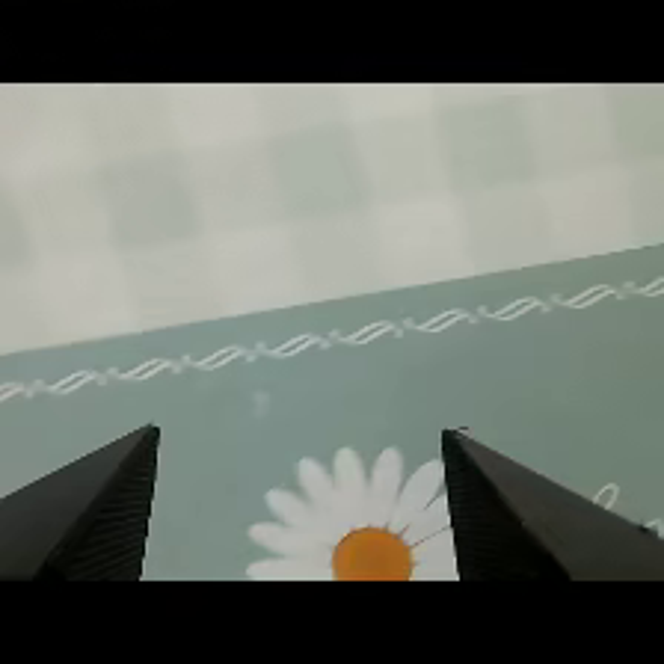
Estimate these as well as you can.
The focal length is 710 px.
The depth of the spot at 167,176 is 0.31 m.
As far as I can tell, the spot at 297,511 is 0.33 m from the camera.
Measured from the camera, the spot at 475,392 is 0.33 m away.
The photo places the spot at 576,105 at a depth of 0.31 m.
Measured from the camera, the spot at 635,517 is 0.34 m away.
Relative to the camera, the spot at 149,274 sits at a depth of 0.32 m.
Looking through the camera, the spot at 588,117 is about 0.32 m away.
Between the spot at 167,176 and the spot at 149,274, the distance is 0.04 m.
